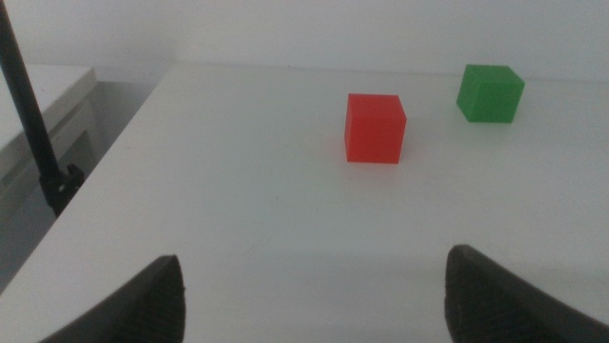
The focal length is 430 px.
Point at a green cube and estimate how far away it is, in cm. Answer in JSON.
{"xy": [489, 93], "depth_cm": 48.4}
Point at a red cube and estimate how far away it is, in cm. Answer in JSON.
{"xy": [375, 129], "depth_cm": 40.4}
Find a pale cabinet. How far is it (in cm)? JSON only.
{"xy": [51, 96], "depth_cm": 54.0}
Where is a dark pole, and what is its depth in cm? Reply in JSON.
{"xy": [29, 119], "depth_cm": 43.6}
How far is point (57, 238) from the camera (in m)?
0.330
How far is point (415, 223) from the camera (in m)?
0.354
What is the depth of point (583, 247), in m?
0.335
